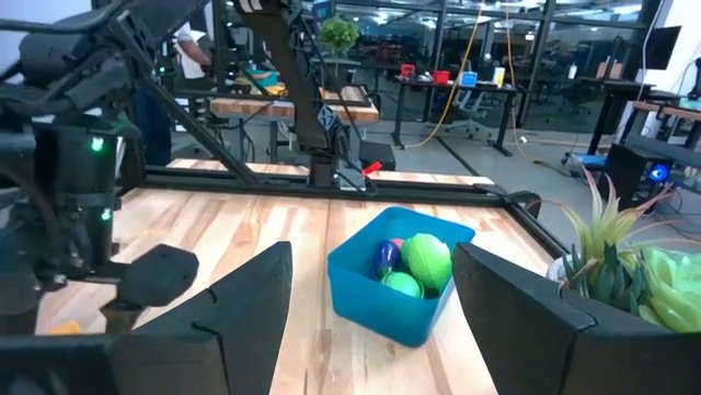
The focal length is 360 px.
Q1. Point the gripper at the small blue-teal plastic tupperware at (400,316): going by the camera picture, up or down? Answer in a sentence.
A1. Move the hand down.

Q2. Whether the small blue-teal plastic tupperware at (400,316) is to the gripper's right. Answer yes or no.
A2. Yes.

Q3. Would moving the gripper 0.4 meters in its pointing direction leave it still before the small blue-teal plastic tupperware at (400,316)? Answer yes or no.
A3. No.

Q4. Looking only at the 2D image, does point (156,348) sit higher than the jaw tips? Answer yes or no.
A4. No.

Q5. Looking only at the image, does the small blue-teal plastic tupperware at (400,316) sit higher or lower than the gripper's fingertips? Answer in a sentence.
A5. The small blue-teal plastic tupperware at (400,316) is lower in the image.

